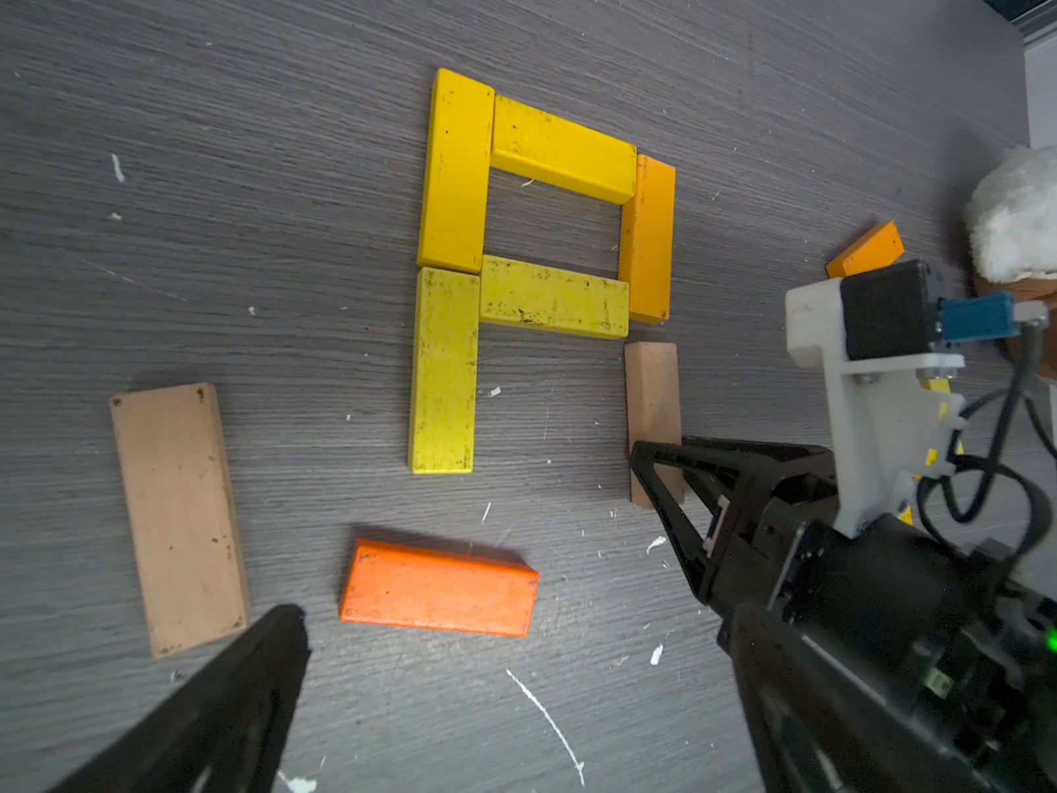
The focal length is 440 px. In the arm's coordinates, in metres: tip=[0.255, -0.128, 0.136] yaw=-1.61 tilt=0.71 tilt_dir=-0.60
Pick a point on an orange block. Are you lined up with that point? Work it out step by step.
Orange block: at (410, 587)
Spot straight below the gripper: (396, 529)
Gap right in the picture ≈ 0.004 m
Gap up in the picture ≈ -0.022 m
Picture right, in the arm's axes = (cos(yaw), sin(yaw)) = (cos(-1.61), sin(-1.61)) = (-0.039, -0.999)
Picture up, in the arm's axes = (-sin(yaw), cos(yaw)) = (0.999, -0.039)
Move = gap right × picture right + gap up × picture up = 0.004 × (-0.039, -0.999) + (-0.022) × (0.999, -0.039) = (-0.022, -0.003) m
Target = tip + move = (0.255, -0.128) + (-0.022, -0.003) = (0.233, -0.131) m
Length of the move = √((-0.022)² + (-0.003)²) = 0.022 m
Lined up (within 0.02 m)? 0.022 ≥ 0.02, so no
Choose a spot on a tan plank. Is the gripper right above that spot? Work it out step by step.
Tan plank: at (168, 427)
Spot straight below the gripper: (396, 529)
Gap right in the picture ≈ -0.086 m
Gap up in the picture ≈ 0.043 m
Picture right, in the arm's axes = (cos(yaw), sin(yaw)) = (cos(-1.61), sin(-1.61)) = (-0.039, -0.999)
Picture up, in the arm's axes = (-sin(yaw), cos(yaw)) = (0.999, -0.039)
Move = gap right × picture right + gap up × picture up = -0.086 × (-0.039, -0.999) + 0.043 × (0.999, -0.039) = (0.046, 0.084) m
Target = tip + move = (0.255, -0.128) + (0.046, 0.084) = (0.301, -0.044) m
Length of the move = √(0.046² + 0.084²) = 0.096 m
Lined up (within 0.02 m)? 0.096 ≥ 0.02, so no
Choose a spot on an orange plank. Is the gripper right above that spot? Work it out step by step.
Orange plank: at (648, 210)
Spot straight below the gripper: (396, 529)
Gap right in the picture ≈ 0.140 m
Gap up in the picture ≈ 0.164 m
Picture right, in the arm's axes = (cos(yaw), sin(yaw)) = (cos(-1.61), sin(-1.61)) = (-0.039, -0.999)
Picture up, in the arm's axes = (-sin(yaw), cos(yaw)) = (0.999, -0.039)
Move = gap right × picture right + gap up × picture up = 0.140 × (-0.039, -0.999) + 0.164 × (0.999, -0.039) = (0.158, -0.146) m
Target = tip + move = (0.255, -0.128) + (0.158, -0.146) = (0.413, -0.274) m
Length of the move = √(0.158² + (-0.146)²) = 0.215 m
Lined up (within 0.02 m)? 0.215 ≥ 0.02, so no
